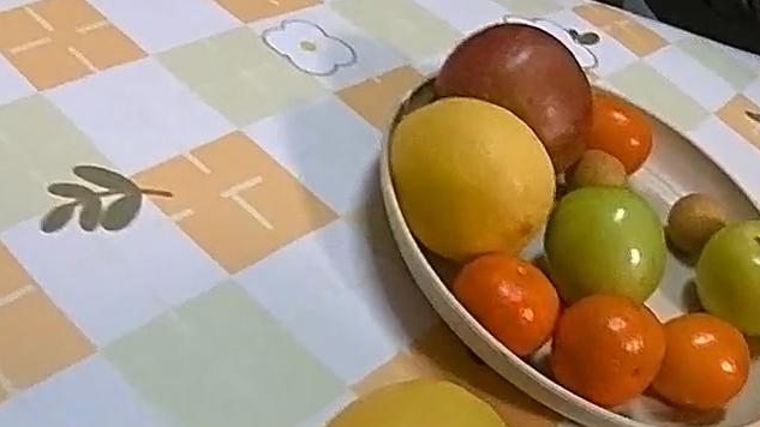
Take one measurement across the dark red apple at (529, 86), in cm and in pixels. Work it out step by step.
Physical span ≈ 5.9 cm
Edge pixels: (461, 42), (588, 124)
Span in the image = √((588 - 461)² + (124 - 42)²) = 151 px
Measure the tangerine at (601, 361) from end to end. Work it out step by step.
Physical span ≈ 3.6 cm
Edge pixels: (589, 400), (623, 298)
Span in the image = √((623 - 589)² + (400 - 298)²) = 108 px
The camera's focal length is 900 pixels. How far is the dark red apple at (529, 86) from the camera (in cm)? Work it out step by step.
Depth = focal length · physical span / span in the image = 900 · 5.9 / 151 = 35.2 cm
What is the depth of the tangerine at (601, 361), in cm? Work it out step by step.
Depth = focal length · physical span / span in the image = 900 · 3.6 / 108 = 30.0 cm
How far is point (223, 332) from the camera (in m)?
0.282
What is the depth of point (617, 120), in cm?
37.6
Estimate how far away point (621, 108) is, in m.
0.380
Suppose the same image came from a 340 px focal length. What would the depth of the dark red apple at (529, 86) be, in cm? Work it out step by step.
Depth = focal length · physical span / span in the image = 340 · 5.9 / 151 = 13.3 cm
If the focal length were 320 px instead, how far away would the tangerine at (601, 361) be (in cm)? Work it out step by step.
Depth = focal length · physical span / span in the image = 320 · 3.6 / 108 = 10.7 cm
